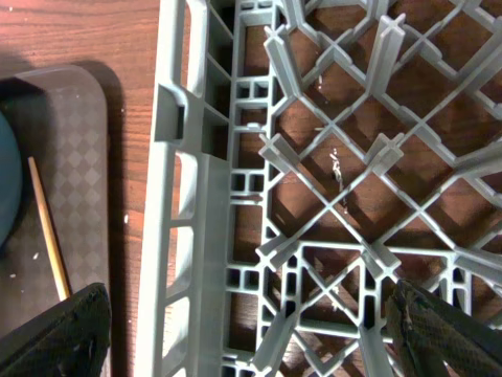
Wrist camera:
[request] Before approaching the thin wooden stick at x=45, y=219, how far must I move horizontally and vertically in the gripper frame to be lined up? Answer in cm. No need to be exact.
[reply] 18 left and 8 down
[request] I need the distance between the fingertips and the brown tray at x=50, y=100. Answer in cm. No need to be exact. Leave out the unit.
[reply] 30
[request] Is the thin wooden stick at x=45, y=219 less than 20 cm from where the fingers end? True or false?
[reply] false
